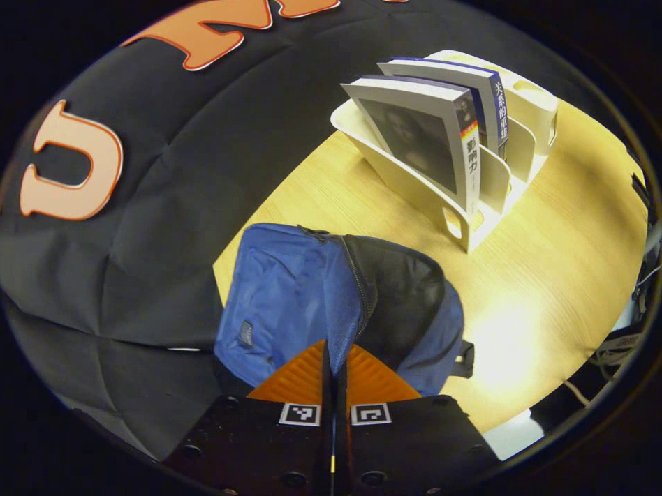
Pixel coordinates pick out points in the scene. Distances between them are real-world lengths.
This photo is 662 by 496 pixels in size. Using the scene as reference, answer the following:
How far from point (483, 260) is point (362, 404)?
0.31 m

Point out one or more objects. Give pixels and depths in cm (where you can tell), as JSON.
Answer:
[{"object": "pale wooden desk", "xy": [551, 289]}, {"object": "cream bookshelf", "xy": [482, 199]}, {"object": "schoolbag", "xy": [294, 296], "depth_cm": 33.8}]

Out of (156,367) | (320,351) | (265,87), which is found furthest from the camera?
(156,367)

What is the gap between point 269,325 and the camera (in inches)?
13.47

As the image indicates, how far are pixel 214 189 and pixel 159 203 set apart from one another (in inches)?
5.47

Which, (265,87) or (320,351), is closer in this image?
(320,351)

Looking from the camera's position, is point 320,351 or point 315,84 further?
point 315,84

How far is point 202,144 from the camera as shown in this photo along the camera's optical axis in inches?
13.68

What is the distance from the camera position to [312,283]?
32.7cm

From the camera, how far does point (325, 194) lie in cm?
49.1

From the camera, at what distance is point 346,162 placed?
48.5 centimetres

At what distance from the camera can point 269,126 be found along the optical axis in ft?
1.35

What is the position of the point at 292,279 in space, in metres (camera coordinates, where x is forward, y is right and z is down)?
(0.348, -0.062, 0.057)

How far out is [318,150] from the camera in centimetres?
54.8

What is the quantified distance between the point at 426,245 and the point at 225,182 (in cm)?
45.3

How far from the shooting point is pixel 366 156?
31.8 centimetres

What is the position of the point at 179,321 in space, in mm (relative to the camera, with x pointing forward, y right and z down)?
(561, -487, 269)

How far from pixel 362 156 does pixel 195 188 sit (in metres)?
0.39
